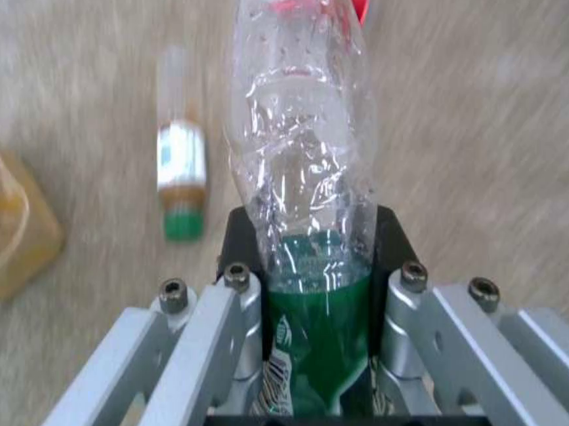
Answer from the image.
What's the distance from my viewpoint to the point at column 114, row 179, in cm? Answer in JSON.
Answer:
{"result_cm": 40.2}
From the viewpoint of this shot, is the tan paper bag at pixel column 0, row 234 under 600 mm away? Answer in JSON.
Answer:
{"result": true}
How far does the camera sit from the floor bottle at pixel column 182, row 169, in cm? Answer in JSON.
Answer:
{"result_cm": 33.3}
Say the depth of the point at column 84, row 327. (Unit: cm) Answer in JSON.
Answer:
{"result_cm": 36.8}
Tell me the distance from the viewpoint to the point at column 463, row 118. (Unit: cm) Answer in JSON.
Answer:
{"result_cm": 35.8}
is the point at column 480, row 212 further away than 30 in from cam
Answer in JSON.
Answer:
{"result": false}
